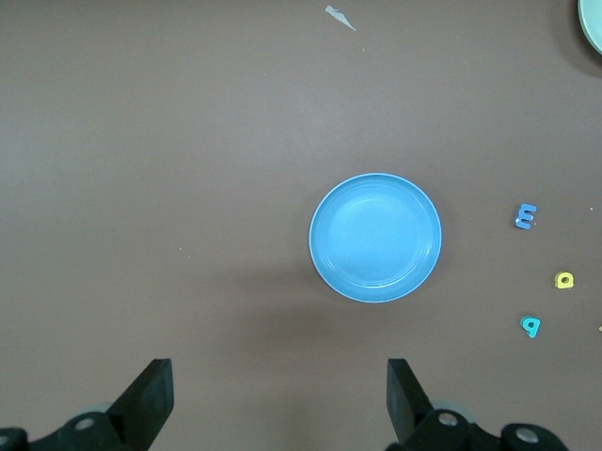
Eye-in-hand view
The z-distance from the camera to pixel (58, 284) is 60cm.
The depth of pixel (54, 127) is 57cm.
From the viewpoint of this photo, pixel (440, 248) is 57cm away.
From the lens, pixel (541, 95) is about 54cm away.
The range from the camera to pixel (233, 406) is 61cm.
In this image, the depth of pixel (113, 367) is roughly 61cm.
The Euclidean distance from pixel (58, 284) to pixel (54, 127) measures 26cm.
